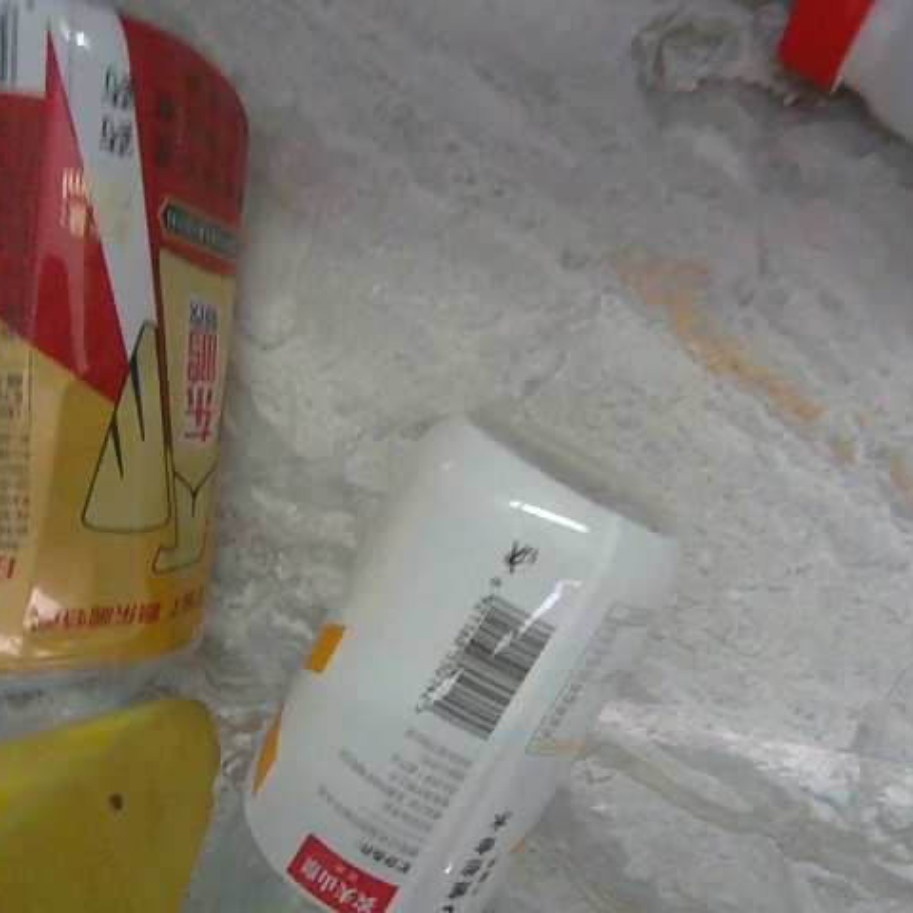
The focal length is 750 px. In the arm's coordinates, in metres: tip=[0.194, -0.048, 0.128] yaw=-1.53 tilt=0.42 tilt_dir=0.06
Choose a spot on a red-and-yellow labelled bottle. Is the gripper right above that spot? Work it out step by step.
Red-and-yellow labelled bottle: at (80, 381)
Going straight down, the gripper lands at: (577, 633)
Gap right in the picture ≈ -0.101 m
Gap up in the picture ≈ 0.049 m
Picture right, in the arm's axes = (cos(yaw), sin(yaw)) = (cos(-1.53), sin(-1.53)) = (0.041, -0.999)
Picture up, in the arm's axes = (-sin(yaw), cos(yaw)) = (0.999, 0.041)
Move = gap right * picture right + gap up * picture up = -0.101 * (0.041, -0.999) + 0.049 * (0.999, 0.041) = (0.045, 0.103) m
New position = tip + move = (0.194, -0.048) + (0.045, 0.103) = (0.239, 0.055) m
Distance to move = sqrt(0.045^2 + 0.103^2) = 0.112 m
Lined up (within 0.02 m)? 0.112 >= 0.02, so no
